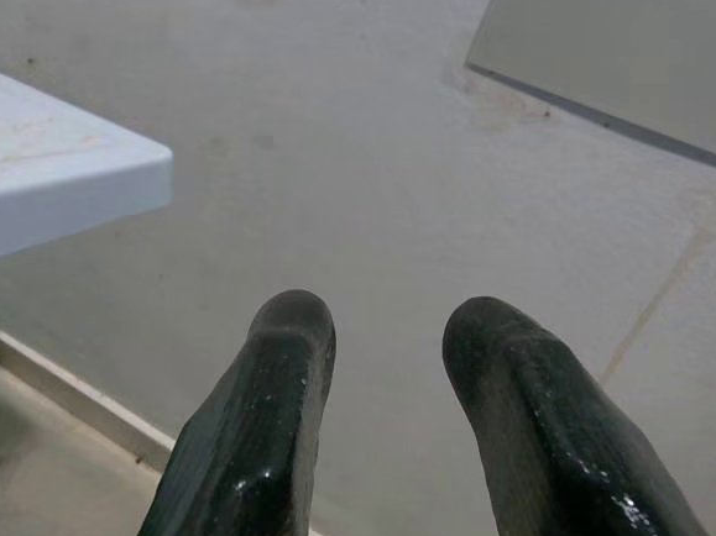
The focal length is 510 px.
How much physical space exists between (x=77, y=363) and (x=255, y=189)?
0.540m

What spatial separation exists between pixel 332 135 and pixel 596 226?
0.983 feet

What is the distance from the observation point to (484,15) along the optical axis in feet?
1.551

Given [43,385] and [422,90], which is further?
[43,385]

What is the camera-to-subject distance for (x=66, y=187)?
35.0 centimetres

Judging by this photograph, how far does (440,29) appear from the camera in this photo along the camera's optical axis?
0.492 meters

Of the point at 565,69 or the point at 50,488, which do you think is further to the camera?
the point at 50,488

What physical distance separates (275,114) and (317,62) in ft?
0.267

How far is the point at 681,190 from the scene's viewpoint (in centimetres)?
46.3

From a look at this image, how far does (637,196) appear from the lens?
478 mm

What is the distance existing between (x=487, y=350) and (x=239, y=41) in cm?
59.3

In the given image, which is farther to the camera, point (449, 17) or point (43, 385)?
point (43, 385)

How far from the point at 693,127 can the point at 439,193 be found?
237mm

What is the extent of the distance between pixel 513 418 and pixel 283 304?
4.5cm

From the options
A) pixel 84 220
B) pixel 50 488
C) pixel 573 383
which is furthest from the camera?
pixel 50 488

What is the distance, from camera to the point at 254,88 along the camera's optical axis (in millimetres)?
597

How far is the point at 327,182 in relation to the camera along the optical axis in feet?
1.976

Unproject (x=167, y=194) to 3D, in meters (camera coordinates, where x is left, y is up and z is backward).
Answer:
(0.168, 0.065, -0.444)

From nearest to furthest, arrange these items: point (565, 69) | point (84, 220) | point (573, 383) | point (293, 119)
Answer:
point (573, 383), point (84, 220), point (565, 69), point (293, 119)

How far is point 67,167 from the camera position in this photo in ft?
1.198

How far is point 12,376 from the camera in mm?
992

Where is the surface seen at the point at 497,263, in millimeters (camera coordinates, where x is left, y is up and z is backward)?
(-153, 5, -554)

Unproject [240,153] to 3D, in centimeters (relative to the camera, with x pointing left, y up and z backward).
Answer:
(14.9, 14.5, -63.7)
